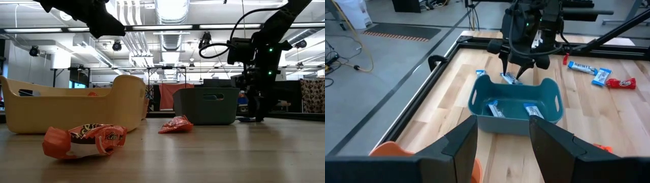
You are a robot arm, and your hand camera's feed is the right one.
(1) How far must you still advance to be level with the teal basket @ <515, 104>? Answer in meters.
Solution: About 0.320 meters
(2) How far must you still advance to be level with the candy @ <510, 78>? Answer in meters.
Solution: About 0.427 meters
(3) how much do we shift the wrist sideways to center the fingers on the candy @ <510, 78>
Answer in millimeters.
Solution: 59 millimeters to the right
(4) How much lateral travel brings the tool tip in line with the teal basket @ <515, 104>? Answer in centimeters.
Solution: 6.2 centimeters to the right
